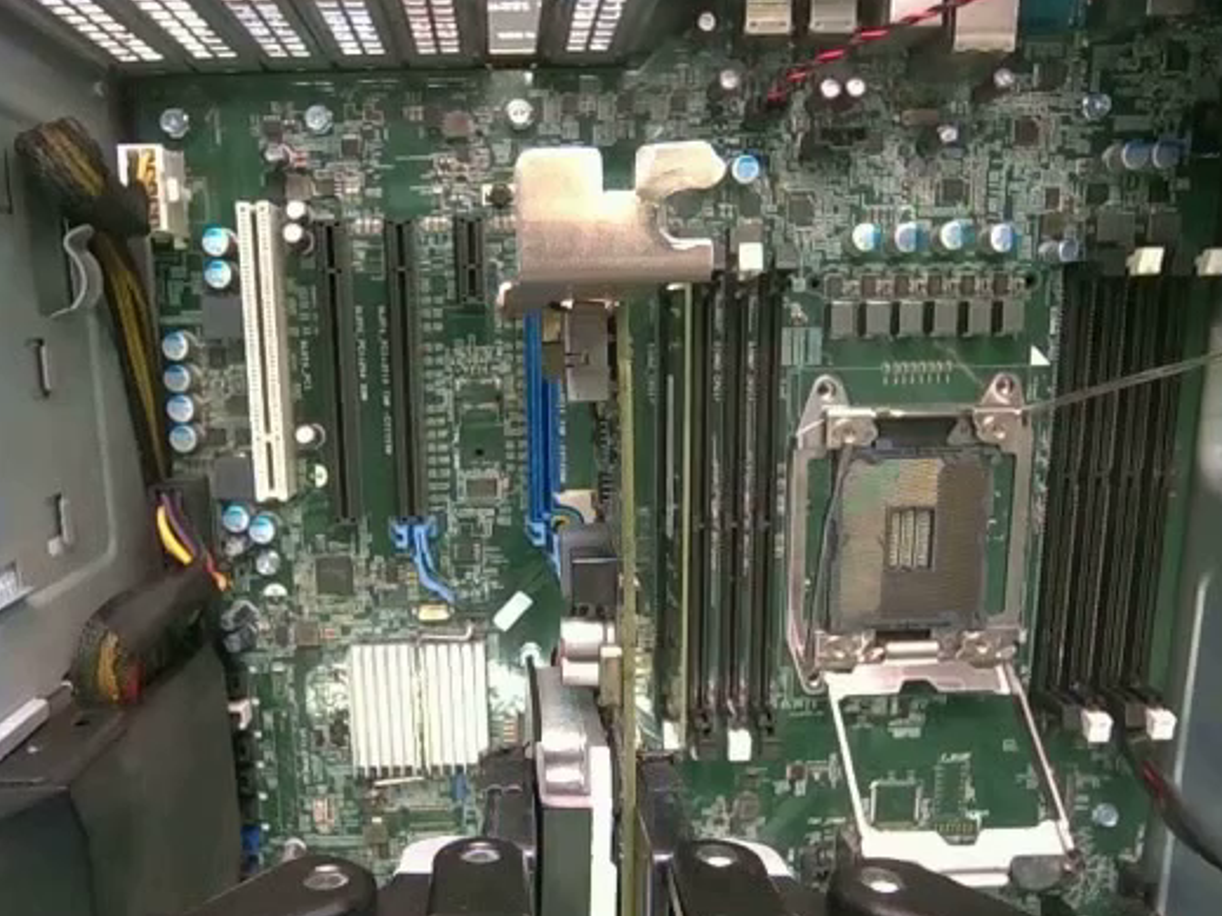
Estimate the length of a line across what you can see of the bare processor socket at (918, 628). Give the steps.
Physical span ≈ 7.6 cm
Endpoints: (787, 642), (1019, 619)
Span in the image = √((1019 - 787)² + (642 - 619)²) = 233 px
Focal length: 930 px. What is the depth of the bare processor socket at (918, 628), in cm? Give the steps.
Distance = focal length × physical span / span in the image = 930 × 7.6 / 233 = 30.3 cm
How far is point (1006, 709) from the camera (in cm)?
30.6
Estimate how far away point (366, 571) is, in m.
0.292
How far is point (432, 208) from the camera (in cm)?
27.3
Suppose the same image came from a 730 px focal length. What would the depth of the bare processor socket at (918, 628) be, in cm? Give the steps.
Distance = focal length × physical span / span in the image = 730 × 7.6 / 233 = 23.8 cm
